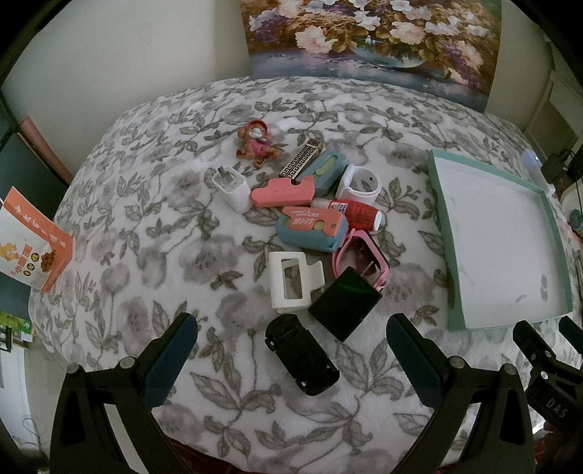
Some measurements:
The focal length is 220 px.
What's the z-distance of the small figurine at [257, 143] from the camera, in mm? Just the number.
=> 270
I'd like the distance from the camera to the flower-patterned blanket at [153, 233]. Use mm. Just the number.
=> 254
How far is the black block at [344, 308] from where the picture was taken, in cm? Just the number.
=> 18
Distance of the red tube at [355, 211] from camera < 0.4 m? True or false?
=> True.
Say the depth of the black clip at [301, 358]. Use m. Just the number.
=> 0.17
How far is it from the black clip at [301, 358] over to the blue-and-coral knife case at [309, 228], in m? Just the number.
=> 0.12
